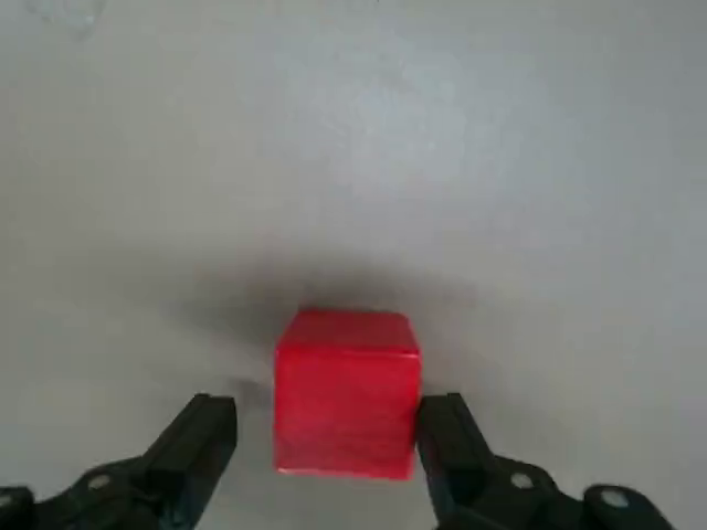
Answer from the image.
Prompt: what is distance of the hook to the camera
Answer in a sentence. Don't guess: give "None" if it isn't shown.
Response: None

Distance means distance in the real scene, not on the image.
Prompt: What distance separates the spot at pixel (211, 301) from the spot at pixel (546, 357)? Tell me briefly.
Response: Approximately 14.9 cm.

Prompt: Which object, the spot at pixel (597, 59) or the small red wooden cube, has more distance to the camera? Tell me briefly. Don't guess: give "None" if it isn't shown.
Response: The spot at pixel (597, 59), I'd say.

